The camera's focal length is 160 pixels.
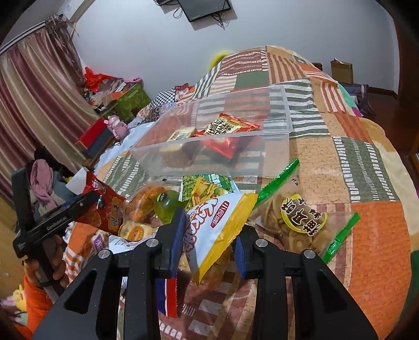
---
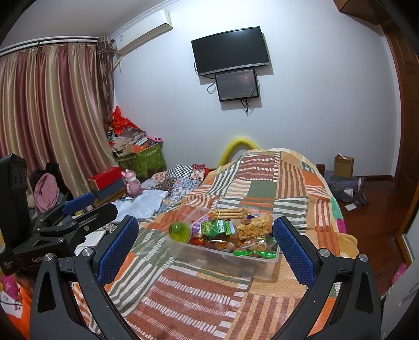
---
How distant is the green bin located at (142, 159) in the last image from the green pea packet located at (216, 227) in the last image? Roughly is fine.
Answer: 1528 mm
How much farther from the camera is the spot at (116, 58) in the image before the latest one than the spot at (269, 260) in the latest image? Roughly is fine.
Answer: 1101 mm
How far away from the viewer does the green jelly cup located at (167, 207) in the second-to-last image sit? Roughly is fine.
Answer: 196 mm
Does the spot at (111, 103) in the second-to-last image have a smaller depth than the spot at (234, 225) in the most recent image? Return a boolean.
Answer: False
